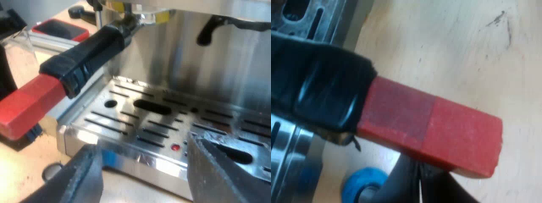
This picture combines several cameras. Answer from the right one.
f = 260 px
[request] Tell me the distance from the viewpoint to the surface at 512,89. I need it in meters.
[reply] 0.309 meters
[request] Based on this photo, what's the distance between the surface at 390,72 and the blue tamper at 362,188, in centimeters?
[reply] 13.0 centimeters
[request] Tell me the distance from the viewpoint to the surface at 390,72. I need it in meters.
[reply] 0.292 meters
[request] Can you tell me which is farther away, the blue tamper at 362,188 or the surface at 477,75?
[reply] the surface at 477,75
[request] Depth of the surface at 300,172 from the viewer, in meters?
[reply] 0.198 meters
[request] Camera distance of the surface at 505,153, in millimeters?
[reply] 285 millimeters
